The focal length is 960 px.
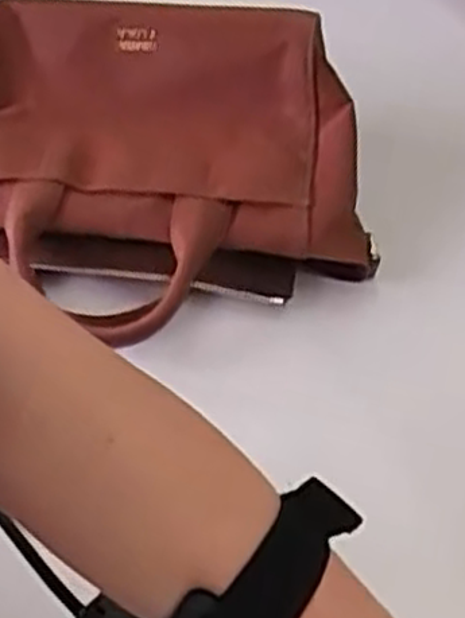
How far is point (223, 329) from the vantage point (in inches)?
22.92

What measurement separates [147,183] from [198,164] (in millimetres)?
35

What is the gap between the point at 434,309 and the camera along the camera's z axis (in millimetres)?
610

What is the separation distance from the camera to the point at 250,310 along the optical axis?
0.589 meters

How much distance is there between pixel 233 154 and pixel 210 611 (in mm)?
364

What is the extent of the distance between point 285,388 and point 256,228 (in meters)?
0.100

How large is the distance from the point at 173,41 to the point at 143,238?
0.148 metres

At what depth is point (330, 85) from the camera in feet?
2.011

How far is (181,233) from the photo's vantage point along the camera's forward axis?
1.924 feet

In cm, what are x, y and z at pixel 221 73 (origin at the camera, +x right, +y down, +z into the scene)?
(-0.7, -15.4, 61.6)

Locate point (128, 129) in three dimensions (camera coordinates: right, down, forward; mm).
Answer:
(-67, -116, 612)

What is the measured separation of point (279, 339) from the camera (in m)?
0.584

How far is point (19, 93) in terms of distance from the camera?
647mm

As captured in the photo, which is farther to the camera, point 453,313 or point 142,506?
point 453,313

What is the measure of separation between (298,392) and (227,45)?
9.28 inches

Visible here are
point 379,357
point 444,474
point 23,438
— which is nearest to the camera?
point 23,438

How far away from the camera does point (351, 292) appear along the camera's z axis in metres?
0.613

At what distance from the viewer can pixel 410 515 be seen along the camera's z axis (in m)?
0.515

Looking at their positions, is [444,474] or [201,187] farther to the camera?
[201,187]

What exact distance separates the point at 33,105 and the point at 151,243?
0.145 m

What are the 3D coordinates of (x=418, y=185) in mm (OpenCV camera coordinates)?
(140, -94, 721)

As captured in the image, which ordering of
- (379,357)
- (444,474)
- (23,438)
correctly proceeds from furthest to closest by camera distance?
(379,357)
(444,474)
(23,438)

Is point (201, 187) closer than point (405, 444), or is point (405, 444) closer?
point (405, 444)
